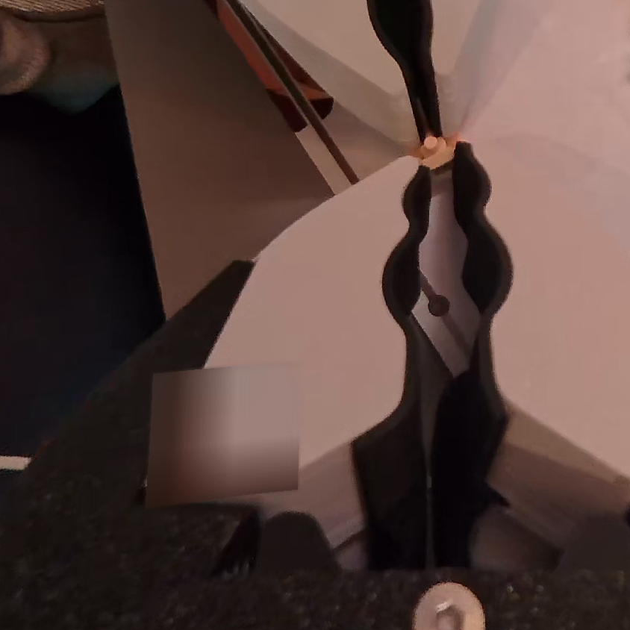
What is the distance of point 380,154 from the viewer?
5.85 inches

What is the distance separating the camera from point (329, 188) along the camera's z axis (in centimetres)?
15.3

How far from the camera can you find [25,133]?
0.278 metres

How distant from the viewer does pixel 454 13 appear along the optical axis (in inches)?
4.44

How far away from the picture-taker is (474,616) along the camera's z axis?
0.054 meters

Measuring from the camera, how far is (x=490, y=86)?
0.139 metres

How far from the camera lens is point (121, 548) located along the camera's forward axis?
0.069 m
